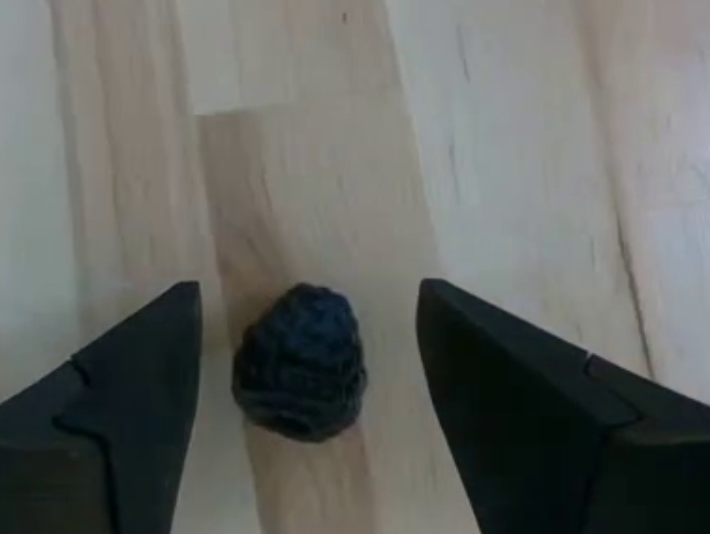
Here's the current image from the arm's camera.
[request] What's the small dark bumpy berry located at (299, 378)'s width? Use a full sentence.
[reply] The span of the small dark bumpy berry located at (299, 378) from edge to edge is 0.022 m.
